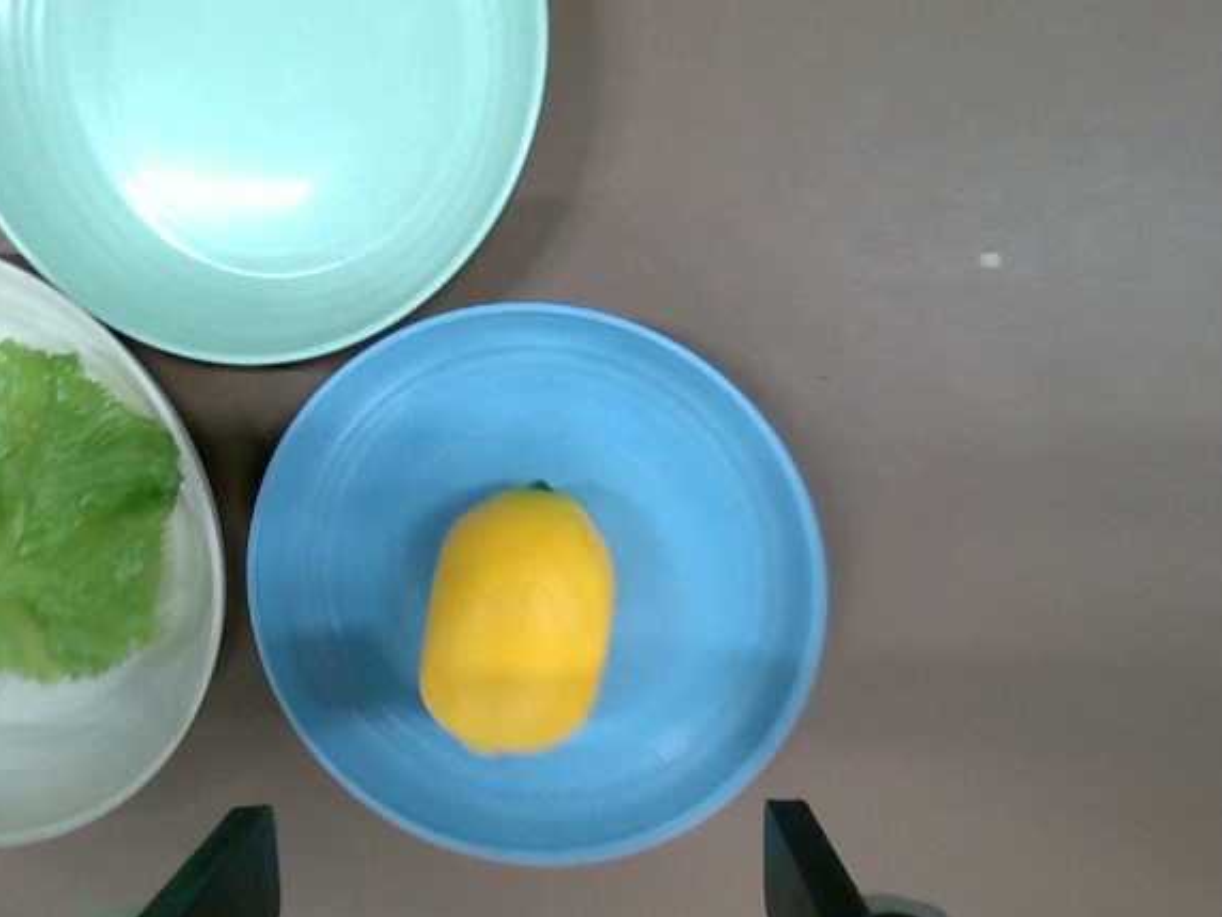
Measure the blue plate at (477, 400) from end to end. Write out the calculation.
Actual size ≈ 19.9 cm
Edges: (248, 583), (825, 583)
Apparent size = 825 - 248 = 577 px
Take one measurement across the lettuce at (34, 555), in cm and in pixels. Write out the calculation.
Actual size ≈ 12.4 cm
Edges: (34, 349), (34, 678)
Apparent size = 678 - 349 = 329 px
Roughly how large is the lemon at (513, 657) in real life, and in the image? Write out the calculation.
Actual size ≈ 8.8 cm
Edges: (500, 754), (539, 481)
Apparent size = sqrt((539 - 500)^2 + (754 - 481)^2) = 276 px
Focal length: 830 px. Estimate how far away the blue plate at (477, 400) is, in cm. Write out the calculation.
Depth = focal length * actual size / apparent size = 830 * 19.9 / 577 = 28.6 cm
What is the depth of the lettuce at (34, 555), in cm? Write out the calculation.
Depth = focal length * actual size / apparent size = 830 * 12.4 / 329 = 31.3 cm
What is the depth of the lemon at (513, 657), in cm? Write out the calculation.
Depth = focal length * actual size / apparent size = 830 * 8.8 / 276 = 26.5 cm
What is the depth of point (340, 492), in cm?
29.2
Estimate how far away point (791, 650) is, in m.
0.28
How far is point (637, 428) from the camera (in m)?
0.28
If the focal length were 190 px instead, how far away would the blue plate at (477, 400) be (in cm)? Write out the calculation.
Depth = focal length * actual size / apparent size = 190 * 19.9 / 577 = 6.6 cm
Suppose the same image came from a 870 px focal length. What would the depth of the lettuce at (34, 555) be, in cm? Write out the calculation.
Depth = focal length * actual size / apparent size = 870 * 12.4 / 329 = 32.8 cm
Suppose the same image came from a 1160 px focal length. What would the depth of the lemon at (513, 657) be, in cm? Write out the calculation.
Depth = focal length * actual size / apparent size = 1160 * 8.8 / 276 = 37.0 cm
